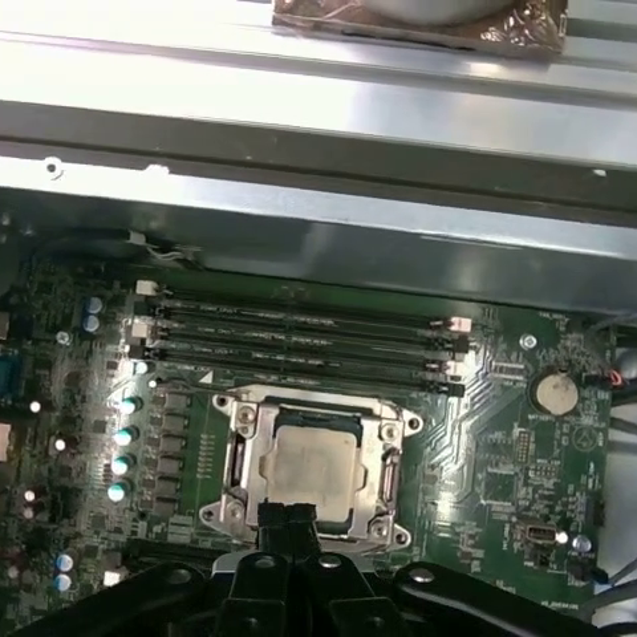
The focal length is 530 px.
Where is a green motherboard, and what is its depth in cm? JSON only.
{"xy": [117, 370], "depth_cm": 25.9}
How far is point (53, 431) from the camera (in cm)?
25.8
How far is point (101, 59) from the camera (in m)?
0.293
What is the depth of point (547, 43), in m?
0.281
